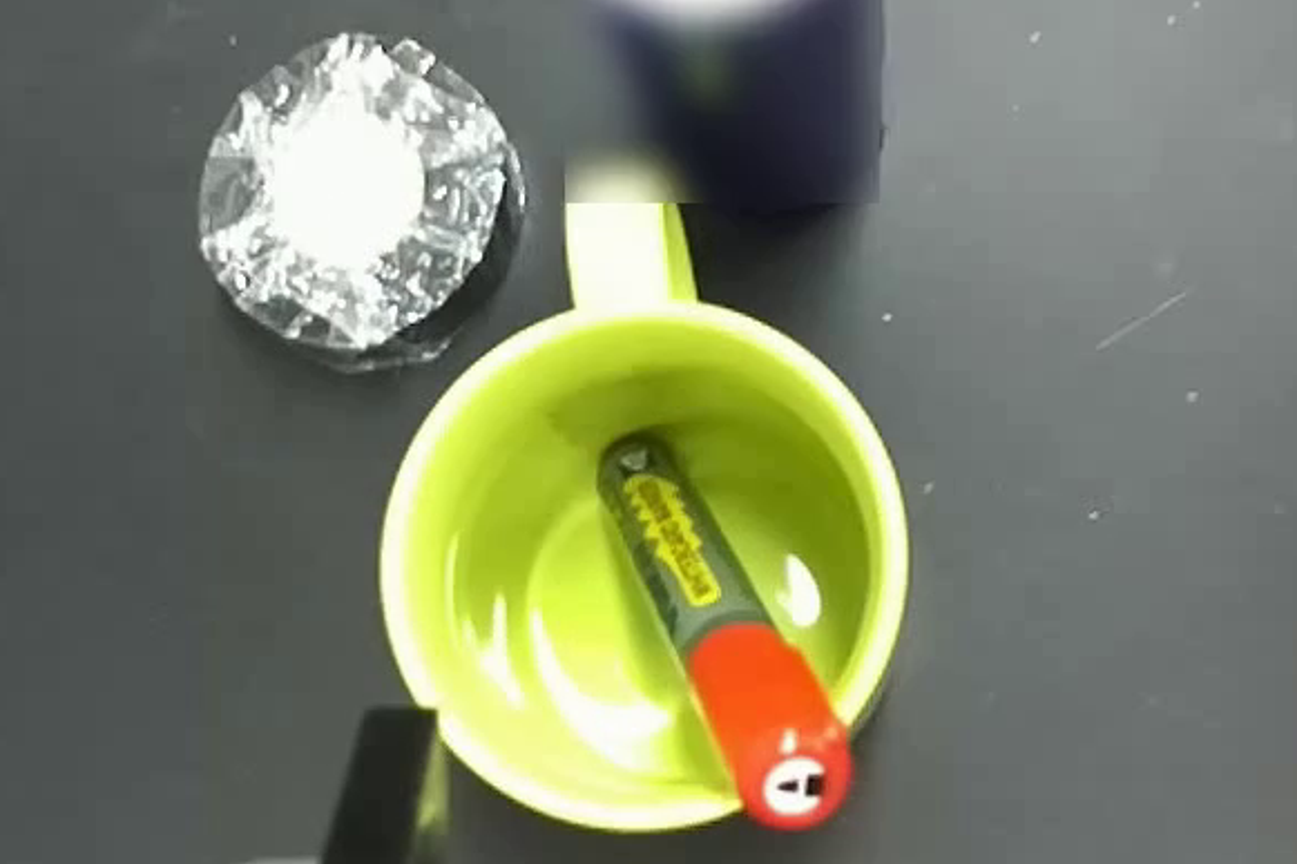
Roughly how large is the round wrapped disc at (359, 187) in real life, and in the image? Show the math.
Real span ≈ 7.1 cm
Opposite edges: (268, 329), (440, 63)
Span in pixels = √((440 − 268)² + (329 − 63)²) = 317 px
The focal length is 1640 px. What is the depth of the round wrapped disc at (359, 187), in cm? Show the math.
Depth = focal length × real span ÷ span in pixels = 1640 × 7.1 ÷ 317 = 36.7 cm
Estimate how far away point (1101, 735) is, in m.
0.342
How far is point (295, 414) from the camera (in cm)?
38.4
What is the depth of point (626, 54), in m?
0.291
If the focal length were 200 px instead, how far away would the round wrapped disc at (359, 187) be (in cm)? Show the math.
Depth = focal length × real span ÷ span in pixels = 200 × 7.1 ÷ 317 = 4.5 cm
